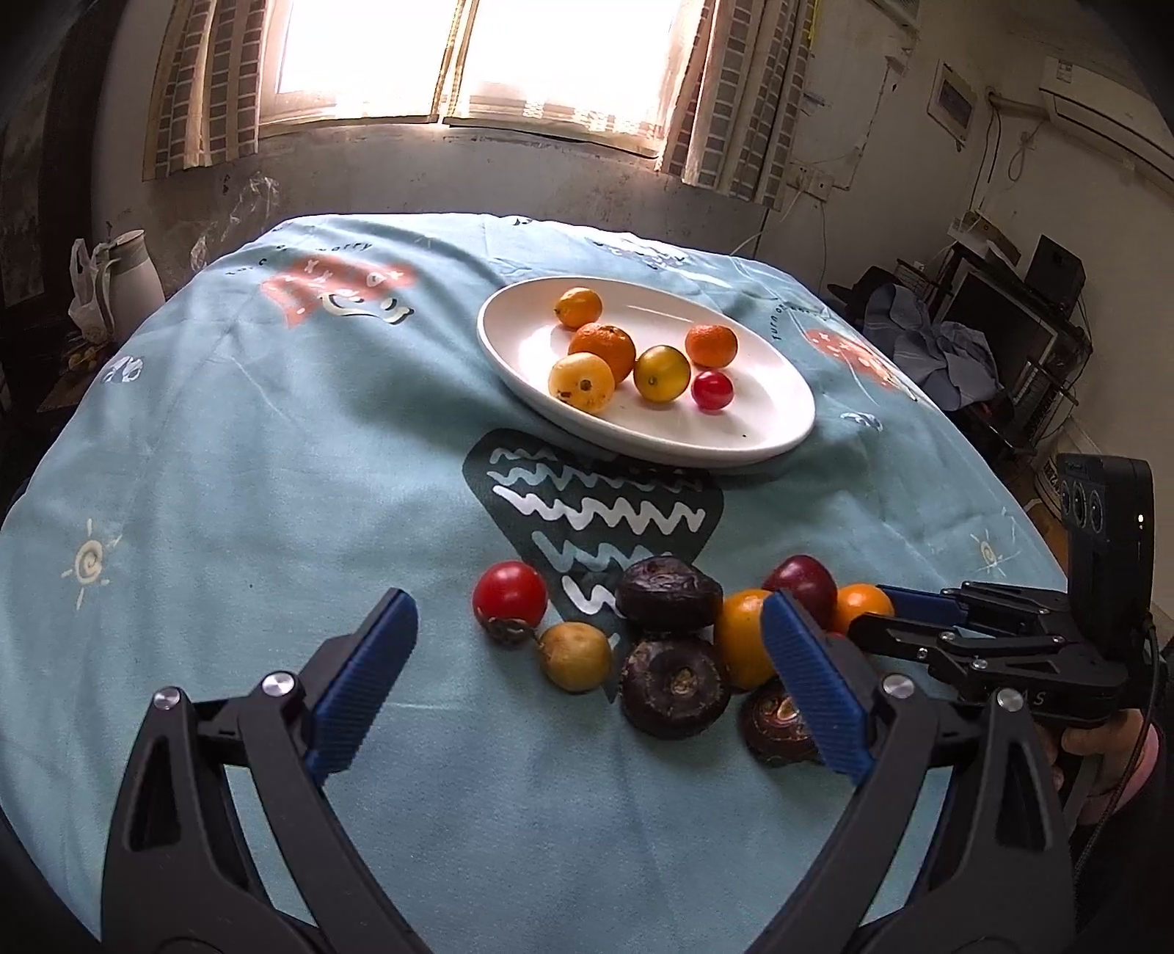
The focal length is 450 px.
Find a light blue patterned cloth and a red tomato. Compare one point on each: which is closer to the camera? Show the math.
Light blue patterned cloth: pixel (257, 456), depth ~ 19.1 cm
Red tomato: pixel (511, 593), depth ~ 16.0 cm
Compare the depths: 16.0 < 19.1
Closer: red tomato
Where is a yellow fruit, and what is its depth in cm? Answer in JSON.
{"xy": [577, 655], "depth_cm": 14.9}
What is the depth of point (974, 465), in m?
0.385
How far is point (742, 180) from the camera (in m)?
0.874
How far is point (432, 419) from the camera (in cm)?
24.8
